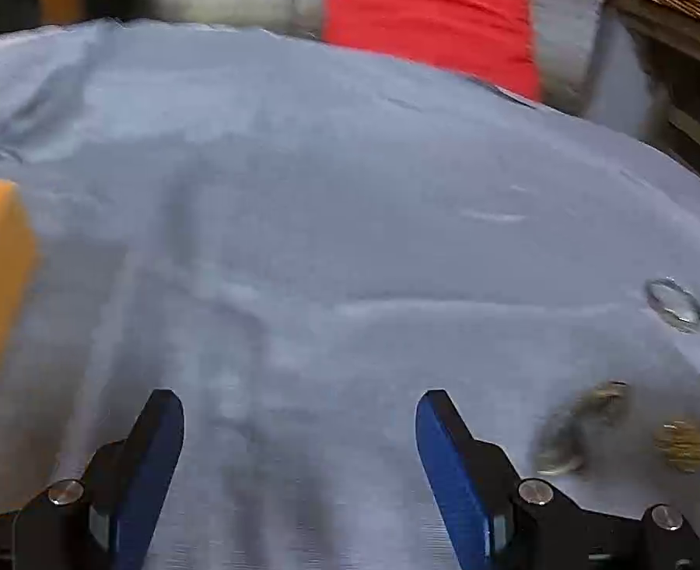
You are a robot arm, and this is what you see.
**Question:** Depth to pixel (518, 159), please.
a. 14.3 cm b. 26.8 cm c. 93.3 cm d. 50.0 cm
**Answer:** d

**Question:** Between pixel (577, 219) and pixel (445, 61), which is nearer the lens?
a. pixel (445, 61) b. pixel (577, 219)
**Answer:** b

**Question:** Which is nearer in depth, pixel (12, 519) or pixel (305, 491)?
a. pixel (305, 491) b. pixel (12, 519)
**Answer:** b

